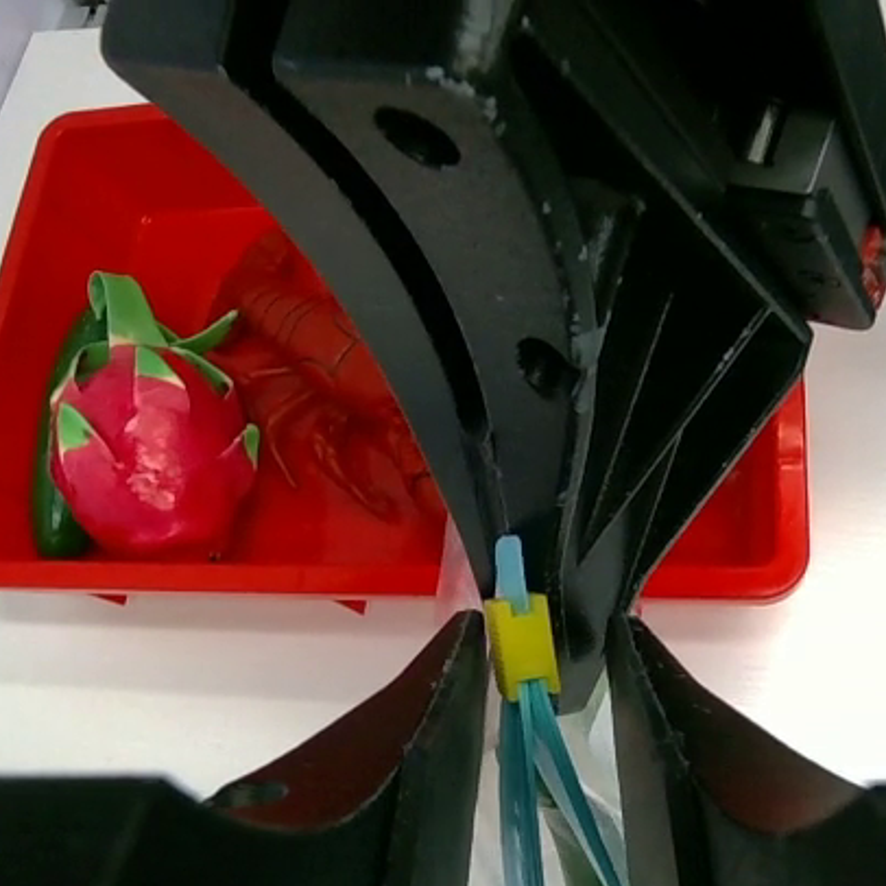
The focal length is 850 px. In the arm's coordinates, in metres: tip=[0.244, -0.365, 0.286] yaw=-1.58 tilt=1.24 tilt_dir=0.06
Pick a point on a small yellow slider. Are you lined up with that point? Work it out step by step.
Small yellow slider: at (522, 647)
Where the gripper would land if lowered vertically: (553, 639)
Gap right in the image ≈ 0.000 m
Gap up in the image ≈ -0.007 m
Image right, in the arm's axes = (cos(yaw), sin(yaw)) = (cos(-1.58), sin(-1.58)) = (-0.009, -1.000)
Image up, in the arm's axes = (-sin(yaw), cos(yaw)) = (1.000, -0.009)
Move = gap right × image right + gap up × image up = 0.000 × (-0.009, -1.000) + (-0.007) × (1.000, -0.009) = (-0.007, 0.000) m
Target = tip + move = (0.244, -0.365) + (-0.007, 0.000) = (0.237, -0.365) m
Distance to move = √((-0.007)² + 0.000²) = 0.007 m
Lined up (within 0.02 m)? 0.007 < 0.02, so yes
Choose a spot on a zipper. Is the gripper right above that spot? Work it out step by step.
Zipper: at (513, 575)
Where the gripper would land if lowered vertically: (553, 639)
Gap right in the image ≈ -0.001 m
Gap up in the image ≈ 0.004 m
Image right, in the arm's axes = (cos(yaw), sin(yaw)) = (cos(-1.58), sin(-1.58)) = (-0.009, -1.000)
Image up, in the arm's axes = (-sin(yaw), cos(yaw)) = (1.000, -0.009)
Move = gap right × image right + gap up × image up = -0.001 × (-0.009, -1.000) + 0.004 × (1.000, -0.009) = (0.004, 0.001) m
Target = tip + move = (0.244, -0.365) + (0.004, 0.001) = (0.248, -0.364) m
Distance to move = √(0.004² + 0.001²) = 0.004 m
Lined up (within 0.02 m)? 0.004 < 0.02, so yes
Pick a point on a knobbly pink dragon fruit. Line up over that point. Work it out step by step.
Knobbly pink dragon fruit: at (147, 446)
Where the gripper would land if lowered vertically: (553, 639)
Gap right in the image ≈ -0.234 m
Gap up in the image ≈ 0.145 m
Image right, in the arm's axes = (cos(yaw), sin(yaw)) = (cos(-1.58), sin(-1.58)) = (-0.009, -1.000)
Image up, in the arm's axes = (-sin(yaw), cos(yaw)) = (1.000, -0.009)
Move = gap right × image right + gap up × image up = -0.234 × (-0.009, -1.000) + 0.145 × (1.000, -0.009) = (0.147, 0.233) m
Target = tip + move = (0.244, -0.365) + (0.147, 0.233) = (0.391, -0.132) m
Distance to move = √(0.147² + 0.233²) = 0.275 m
Lined up to begin with (within 0.02 m)? 0.275 ≥ 0.02, so no
